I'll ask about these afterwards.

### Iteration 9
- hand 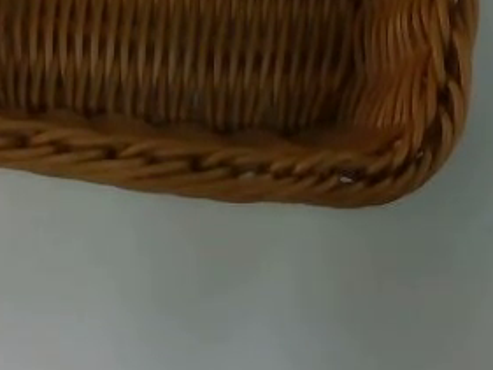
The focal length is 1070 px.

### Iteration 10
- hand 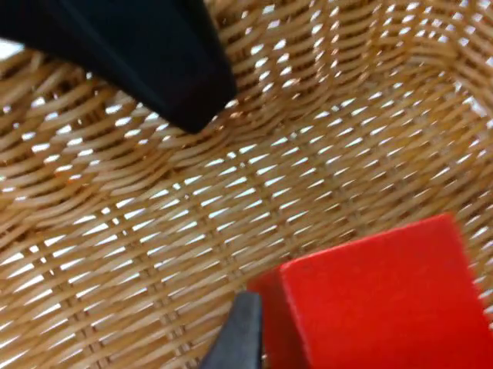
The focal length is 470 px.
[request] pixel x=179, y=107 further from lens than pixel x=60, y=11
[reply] Yep
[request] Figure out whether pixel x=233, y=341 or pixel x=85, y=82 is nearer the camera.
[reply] I'd say pixel x=233, y=341.
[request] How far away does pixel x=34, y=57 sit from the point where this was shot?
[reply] Close to 13.4 cm.
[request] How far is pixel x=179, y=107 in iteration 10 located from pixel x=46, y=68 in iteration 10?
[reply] Just about 4.0 cm.
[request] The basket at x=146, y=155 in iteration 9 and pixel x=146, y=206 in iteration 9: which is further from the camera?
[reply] It would be pixel x=146, y=206 in iteration 9.
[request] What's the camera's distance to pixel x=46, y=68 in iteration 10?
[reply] Roughly 13.7 cm.
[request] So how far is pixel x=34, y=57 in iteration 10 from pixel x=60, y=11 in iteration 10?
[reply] approx 1.7 cm
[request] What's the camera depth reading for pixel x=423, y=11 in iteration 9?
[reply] I'd estimate 34.0 cm.
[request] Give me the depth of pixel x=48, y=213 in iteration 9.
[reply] Its depth is about 38.2 cm.
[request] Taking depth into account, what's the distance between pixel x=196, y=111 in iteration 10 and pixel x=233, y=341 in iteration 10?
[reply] Looks like 8.8 cm.
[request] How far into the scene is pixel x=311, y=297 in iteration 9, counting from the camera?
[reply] Close to 37.1 cm.
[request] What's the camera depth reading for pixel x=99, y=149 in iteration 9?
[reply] Roughly 32.2 cm.
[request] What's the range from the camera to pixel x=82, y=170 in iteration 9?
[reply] Roughly 32.2 cm.
